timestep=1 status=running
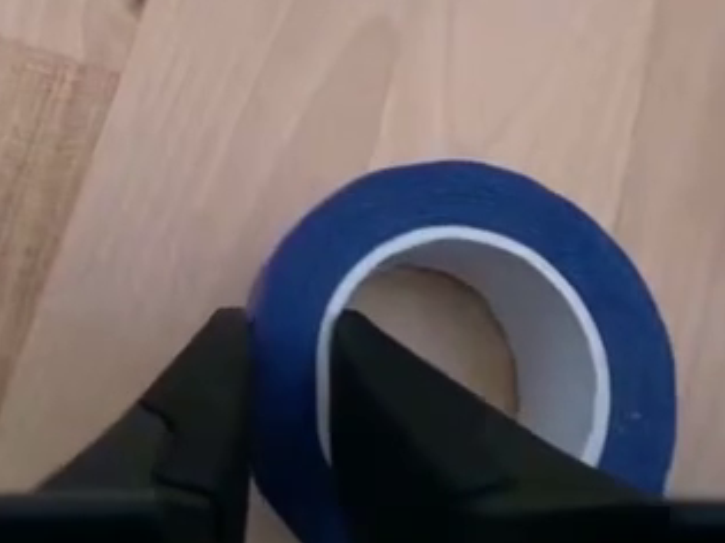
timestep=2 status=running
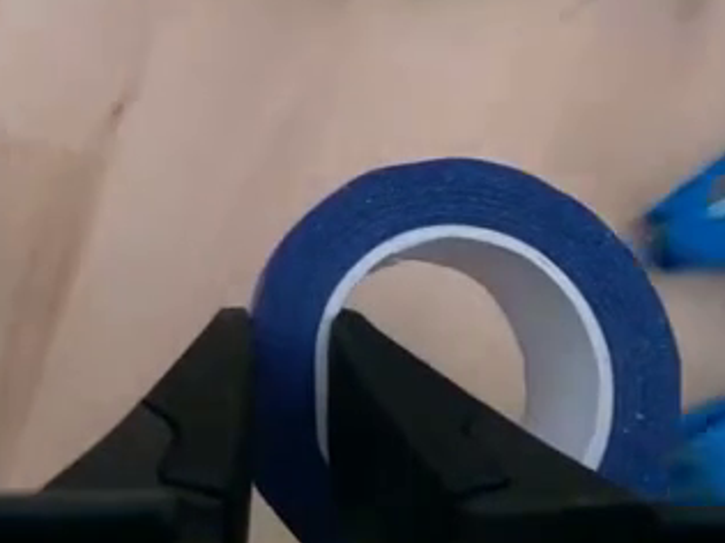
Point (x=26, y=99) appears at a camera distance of 18.8 cm.
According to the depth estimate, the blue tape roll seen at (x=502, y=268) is 12.2 cm from the camera.
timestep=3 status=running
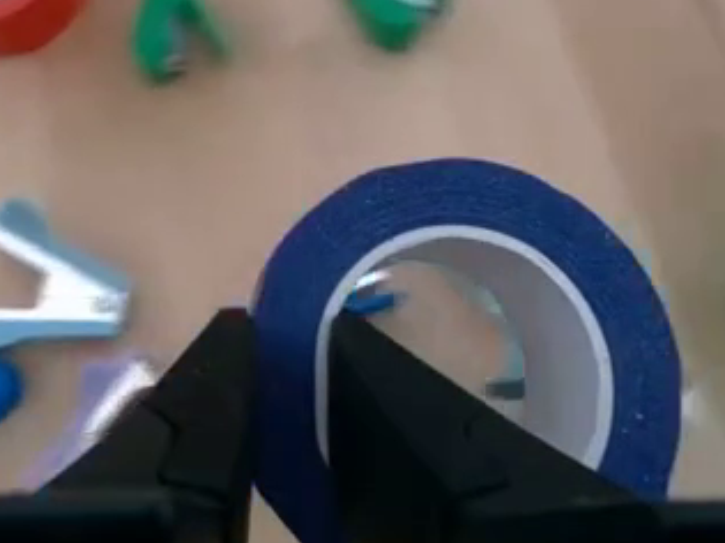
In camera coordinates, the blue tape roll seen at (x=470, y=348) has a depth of 24.2 cm.
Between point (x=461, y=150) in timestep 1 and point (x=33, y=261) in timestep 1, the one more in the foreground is point (x=33, y=261) in timestep 1.
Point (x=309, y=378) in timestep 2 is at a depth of 10.1 cm.
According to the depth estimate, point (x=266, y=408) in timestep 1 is 9.7 cm from the camera.
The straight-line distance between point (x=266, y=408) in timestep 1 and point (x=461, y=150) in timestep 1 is 5.9 cm.
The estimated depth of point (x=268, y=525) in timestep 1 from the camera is 11.5 cm.
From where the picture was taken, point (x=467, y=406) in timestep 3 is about 7.9 cm away.
